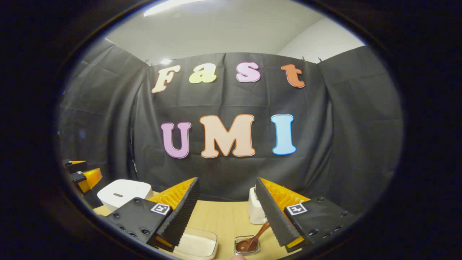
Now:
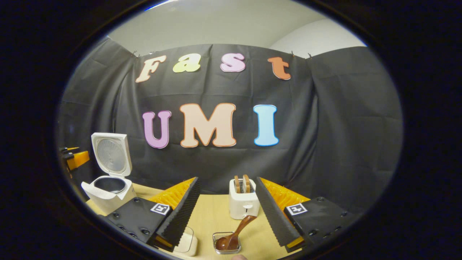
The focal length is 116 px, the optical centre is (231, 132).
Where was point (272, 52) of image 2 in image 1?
[284, 59]
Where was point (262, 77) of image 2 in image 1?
[278, 86]
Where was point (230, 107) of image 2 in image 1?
[248, 118]
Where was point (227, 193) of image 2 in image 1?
[246, 200]
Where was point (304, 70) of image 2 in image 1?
[316, 76]
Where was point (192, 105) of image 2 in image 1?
[212, 117]
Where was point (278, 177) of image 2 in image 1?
[294, 184]
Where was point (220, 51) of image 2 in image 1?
[234, 61]
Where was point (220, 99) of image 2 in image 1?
[239, 110]
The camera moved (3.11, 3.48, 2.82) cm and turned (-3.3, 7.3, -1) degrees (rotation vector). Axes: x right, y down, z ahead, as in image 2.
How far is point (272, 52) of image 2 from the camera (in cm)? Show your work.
Same point in image 1: (284, 59)
Lens distortion: too large to triangulate
Depth ≈ 89.1 cm
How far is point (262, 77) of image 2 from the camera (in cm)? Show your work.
Same point in image 1: (278, 86)
Lens distortion: too large to triangulate
Depth ≈ 82.8 cm
